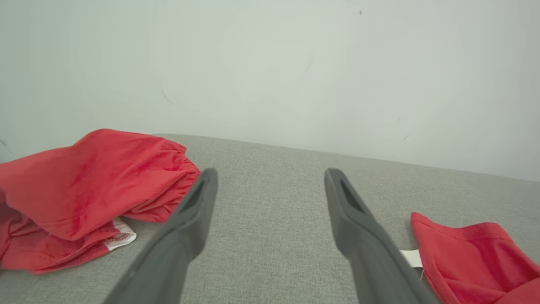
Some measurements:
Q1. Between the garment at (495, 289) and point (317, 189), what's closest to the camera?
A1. garment at (495, 289)

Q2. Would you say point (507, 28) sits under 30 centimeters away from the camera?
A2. no

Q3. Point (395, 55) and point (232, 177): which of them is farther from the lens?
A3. point (395, 55)

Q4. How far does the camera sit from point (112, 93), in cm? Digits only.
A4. 60.2

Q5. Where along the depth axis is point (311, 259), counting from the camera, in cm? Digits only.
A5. 25.3

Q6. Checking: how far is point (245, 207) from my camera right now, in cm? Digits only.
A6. 30.8

